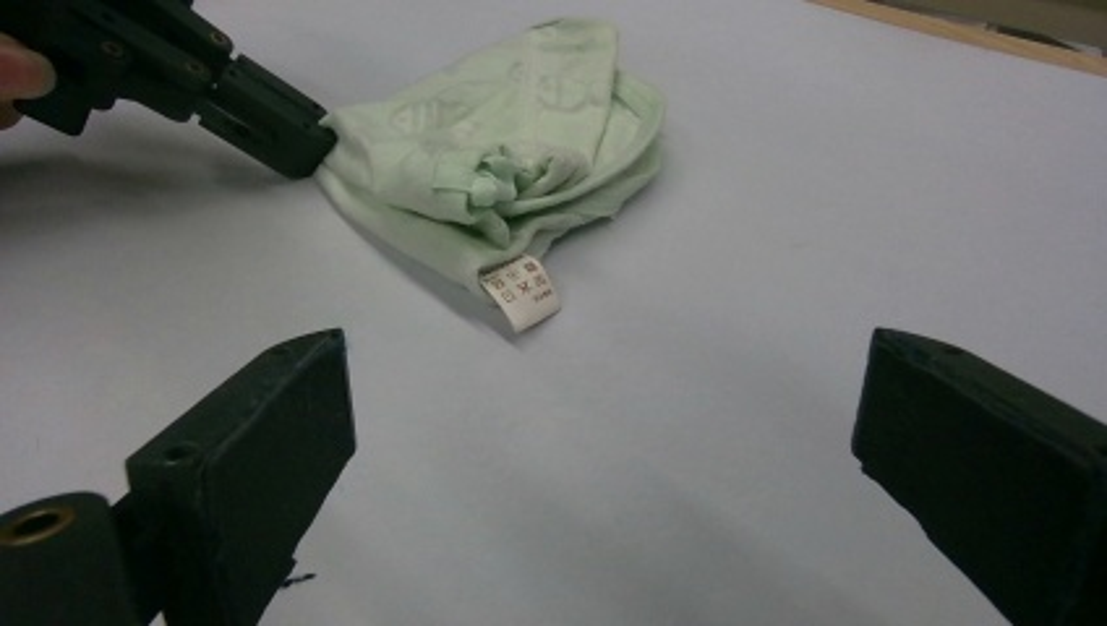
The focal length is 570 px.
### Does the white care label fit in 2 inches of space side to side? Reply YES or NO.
YES

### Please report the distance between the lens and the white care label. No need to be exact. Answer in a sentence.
Seen from the camera, the white care label lies at a depth of 7 inches.

